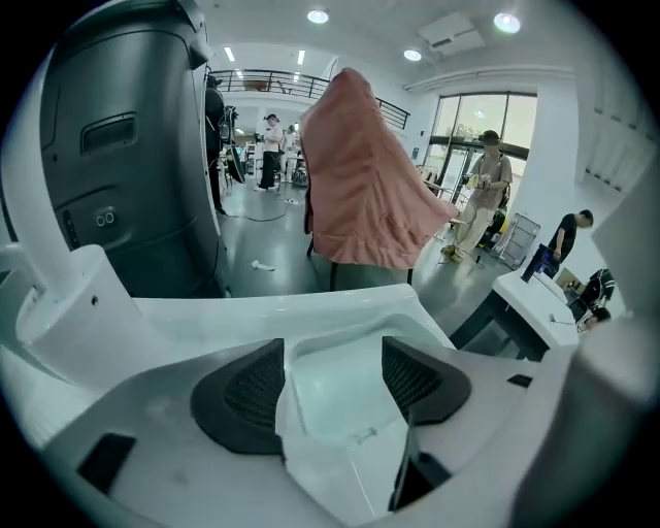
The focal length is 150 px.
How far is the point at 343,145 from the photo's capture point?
377 millimetres

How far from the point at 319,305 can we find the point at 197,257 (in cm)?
38.9

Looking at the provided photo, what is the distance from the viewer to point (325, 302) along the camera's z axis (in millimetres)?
167

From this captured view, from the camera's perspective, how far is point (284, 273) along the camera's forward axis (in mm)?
977

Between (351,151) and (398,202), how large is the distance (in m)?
0.216

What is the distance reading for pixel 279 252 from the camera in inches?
46.45

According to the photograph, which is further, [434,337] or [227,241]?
[227,241]

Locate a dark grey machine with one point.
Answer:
(124, 155)

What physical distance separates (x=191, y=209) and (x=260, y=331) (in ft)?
1.280

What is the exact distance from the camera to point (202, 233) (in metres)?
0.366

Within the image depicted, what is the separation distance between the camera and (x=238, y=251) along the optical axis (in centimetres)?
110.2

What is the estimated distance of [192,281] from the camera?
0.325 meters

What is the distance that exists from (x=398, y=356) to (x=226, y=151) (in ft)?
6.346

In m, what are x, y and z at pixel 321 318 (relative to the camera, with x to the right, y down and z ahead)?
(-0.012, 0.055, 0.152)

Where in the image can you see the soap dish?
(339, 407)

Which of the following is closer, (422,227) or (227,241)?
(422,227)

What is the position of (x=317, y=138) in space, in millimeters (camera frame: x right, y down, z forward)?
(-49, -389, 411)

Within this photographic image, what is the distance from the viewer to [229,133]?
110.3 centimetres

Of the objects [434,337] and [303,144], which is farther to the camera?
[303,144]
